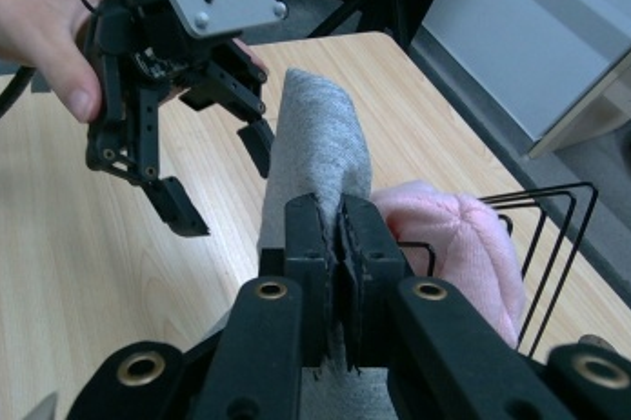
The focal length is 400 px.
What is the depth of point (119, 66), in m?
0.20
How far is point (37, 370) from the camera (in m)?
0.30
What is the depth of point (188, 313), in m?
0.35
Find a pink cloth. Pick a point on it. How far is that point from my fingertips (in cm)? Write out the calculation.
Where the fingertips would meet: pixel (325, 224), depth: about 11.2 cm
Pink cloth: pixel (446, 220), depth: about 21.8 cm
Forward = object depth - fingertip depth = 21.8 - 11.2 = 10.6 cm
Right of the fingertips: about 7.6 cm
Down from the fingertips: about 0.4 cm
Straight-line distance = sqrt(forward^2 + right^2 + down^2) = sqrt(10.6^2 + 7.6^2 + 0.4^2) = 13.0 cm
